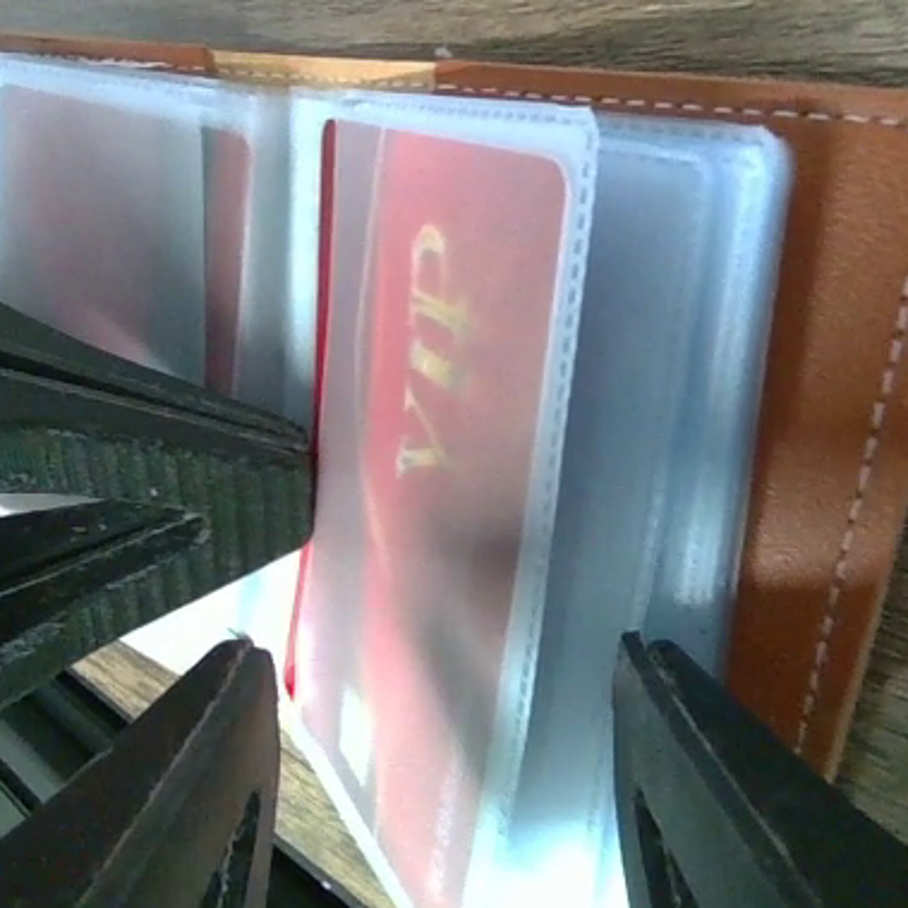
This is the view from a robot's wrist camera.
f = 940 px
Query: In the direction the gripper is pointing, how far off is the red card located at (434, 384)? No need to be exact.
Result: The red card located at (434, 384): 2 centimeters.
